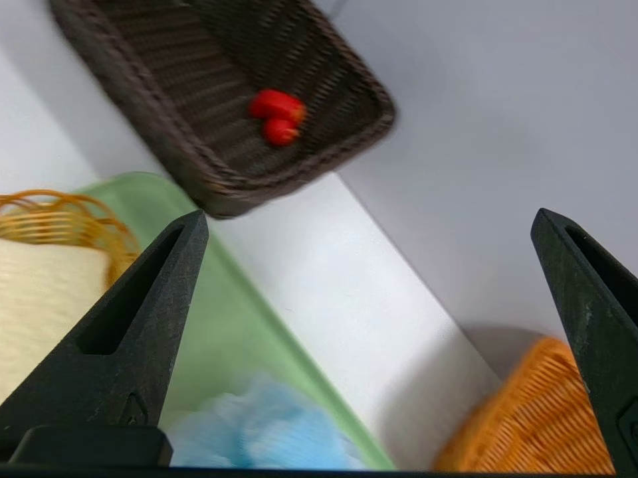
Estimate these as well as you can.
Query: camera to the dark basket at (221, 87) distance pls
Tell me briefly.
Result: Somewhere near 41.4 centimetres.
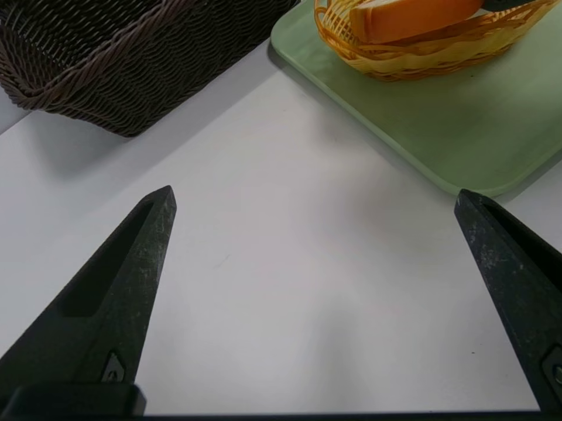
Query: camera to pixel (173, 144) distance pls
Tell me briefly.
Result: Somewhere near 35.3 centimetres.
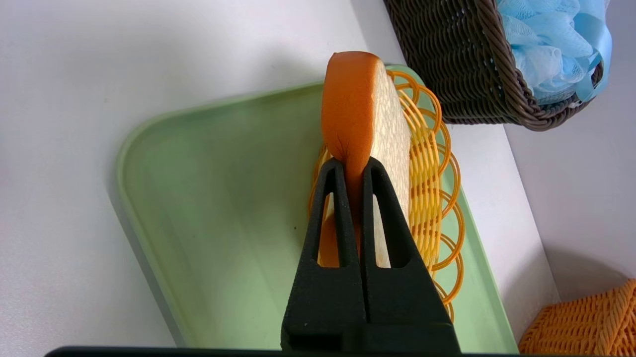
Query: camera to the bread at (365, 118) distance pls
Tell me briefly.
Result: Somewhere near 11.5 centimetres.
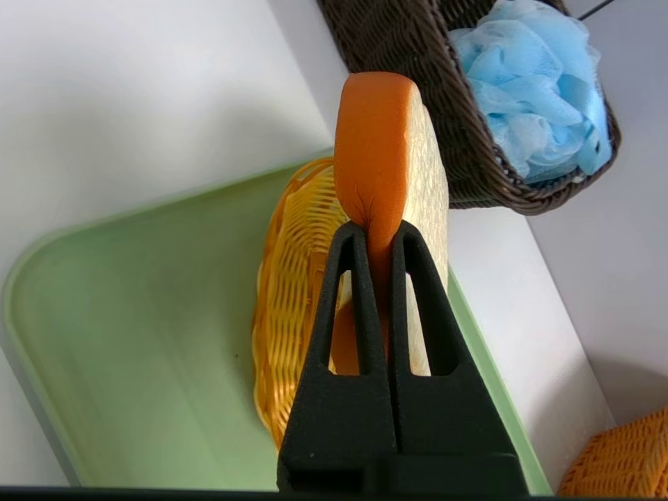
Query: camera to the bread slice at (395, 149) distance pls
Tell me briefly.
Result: Somewhere near 11.7 centimetres.
